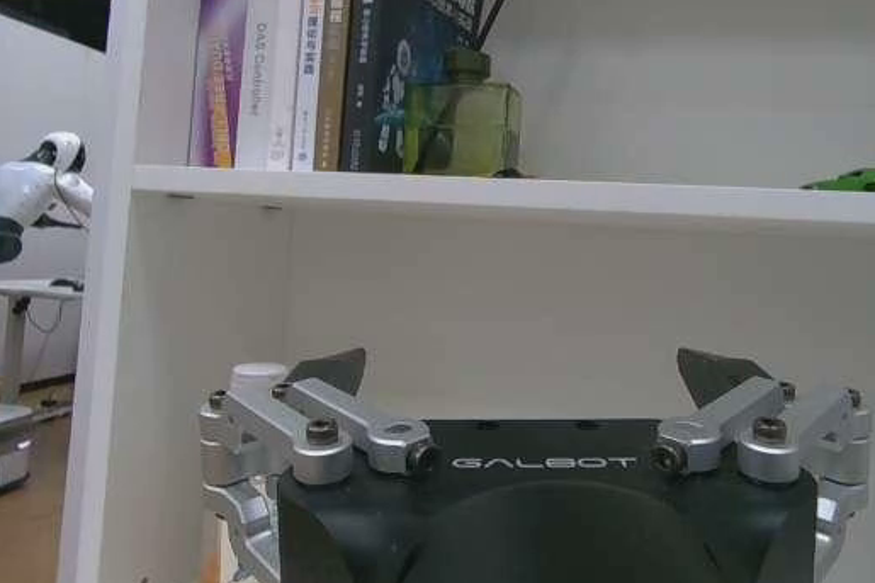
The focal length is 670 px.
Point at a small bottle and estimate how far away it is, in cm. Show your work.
Position in the image: (464, 118)
Opposite edges: (407, 109), (520, 113)
Apparent size = √((520 - 407)² + (113 - 109)²) = 113 px
Physical size ≈ 9.4 cm
Depth = focal length × physical size / apparent size = 670 × 9.4 / 113 = 55.7 cm
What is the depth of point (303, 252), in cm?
69.4
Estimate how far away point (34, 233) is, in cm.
373.8
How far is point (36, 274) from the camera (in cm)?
374.7
